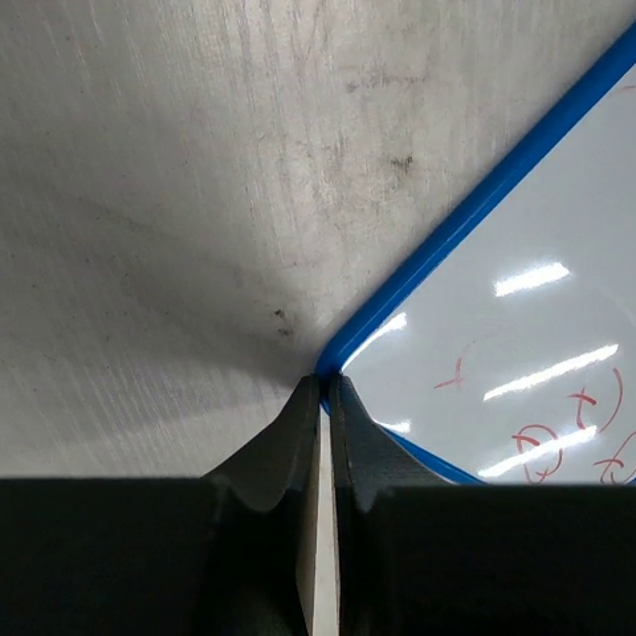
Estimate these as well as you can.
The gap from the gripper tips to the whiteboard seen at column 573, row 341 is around 9.2cm.
